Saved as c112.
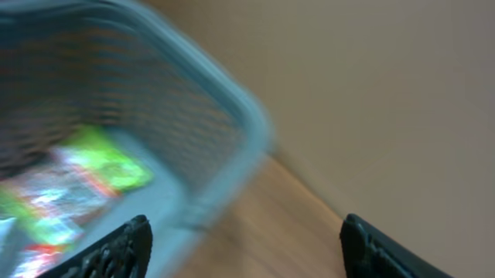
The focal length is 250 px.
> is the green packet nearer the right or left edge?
left
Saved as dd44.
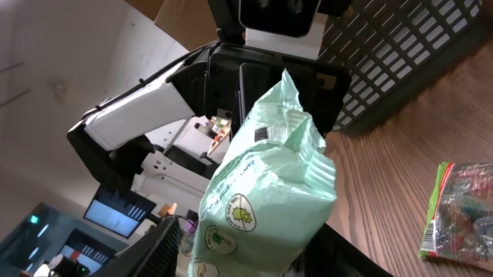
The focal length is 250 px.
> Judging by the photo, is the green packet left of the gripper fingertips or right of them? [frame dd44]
right
